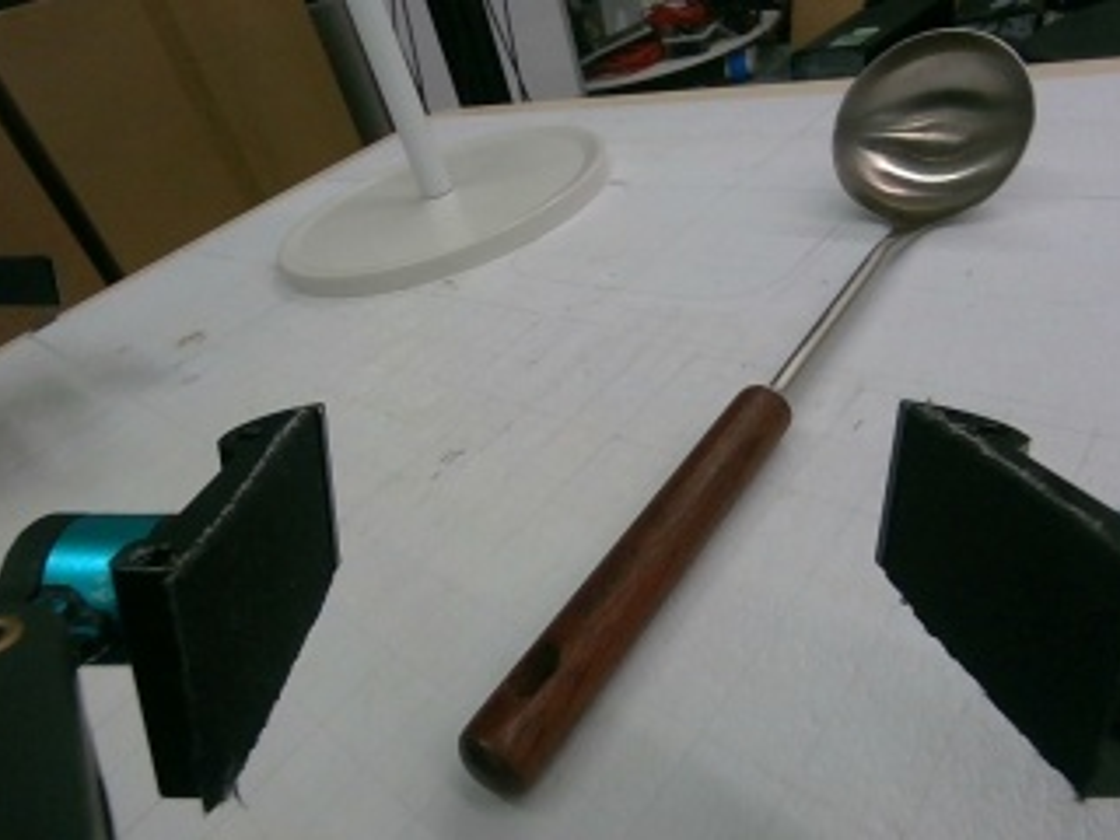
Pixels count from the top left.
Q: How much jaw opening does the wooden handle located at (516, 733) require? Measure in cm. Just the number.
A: 1.6
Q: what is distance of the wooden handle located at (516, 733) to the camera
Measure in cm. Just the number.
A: 14.9
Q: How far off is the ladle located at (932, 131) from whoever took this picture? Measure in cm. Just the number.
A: 28.4
